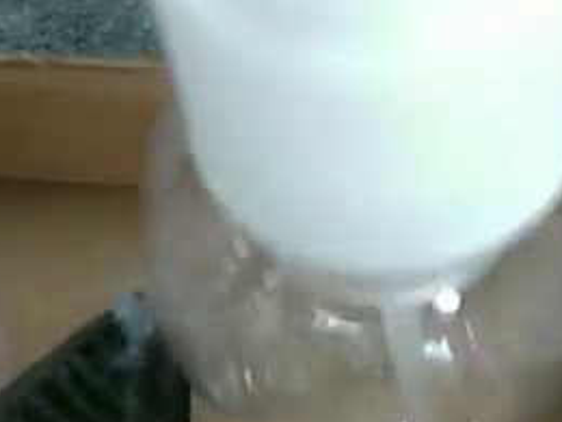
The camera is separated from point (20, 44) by 18.0 cm.
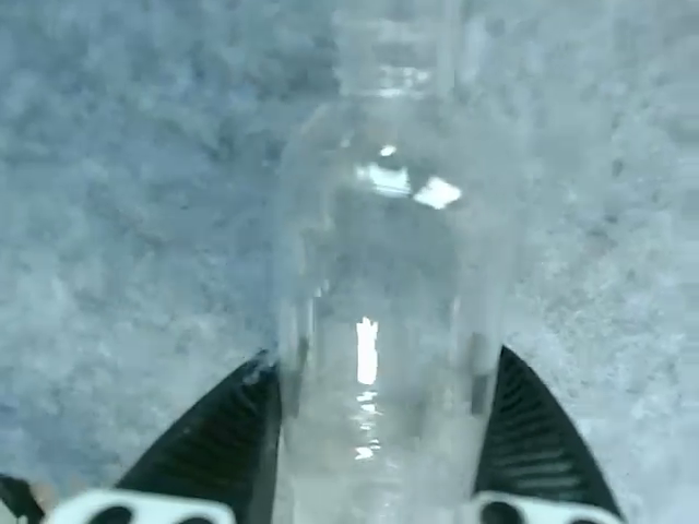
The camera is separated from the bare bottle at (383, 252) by 10.2 cm.
